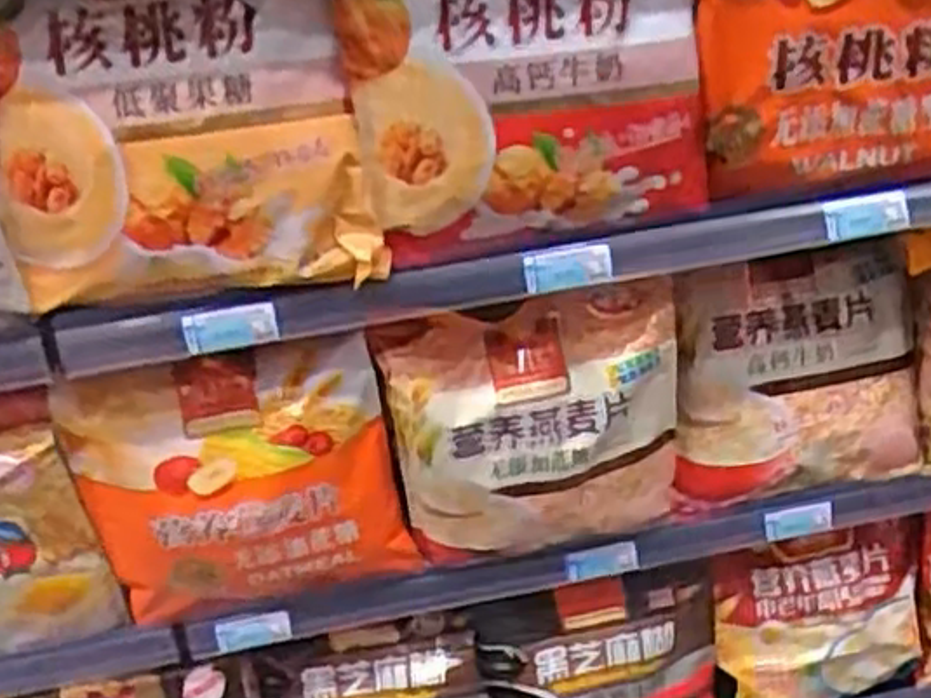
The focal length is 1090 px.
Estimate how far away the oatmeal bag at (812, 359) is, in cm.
127.8
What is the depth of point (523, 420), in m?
1.140
